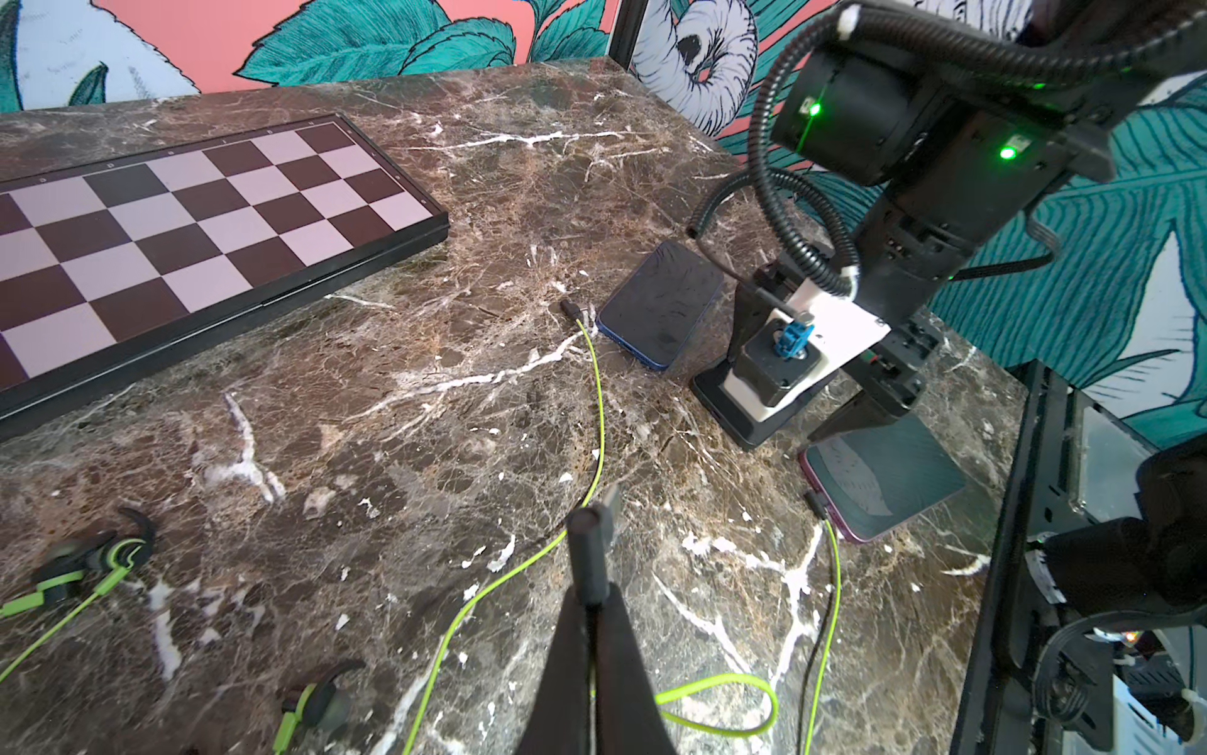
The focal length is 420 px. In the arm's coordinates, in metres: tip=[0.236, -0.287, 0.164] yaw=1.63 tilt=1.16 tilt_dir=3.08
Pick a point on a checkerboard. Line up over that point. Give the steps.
Checkerboard: at (197, 228)
Where the gripper would land: (508, 671)
Offset right in the picture ≈ -0.223 m
Offset up in the picture ≈ 0.207 m
Picture right, in the arm's axes = (cos(yaw), sin(yaw)) = (cos(1.63), sin(1.63)) = (-0.059, 0.998)
Picture up, in the arm's axes = (-sin(yaw), cos(yaw)) = (-0.998, -0.059)
Move = offset right × picture right + offset up × picture up = -0.223 × (-0.059, 0.998) + 0.207 × (-0.998, -0.059) = (-0.193, -0.235) m
Target = tip + move = (0.236, -0.287) + (-0.193, -0.235) = (0.043, -0.522) m
Distance to move = √((-0.193)² + (-0.235)²) = 0.304 m
Already lined up (within 0.02 m)? 0.304 ≥ 0.02, so no
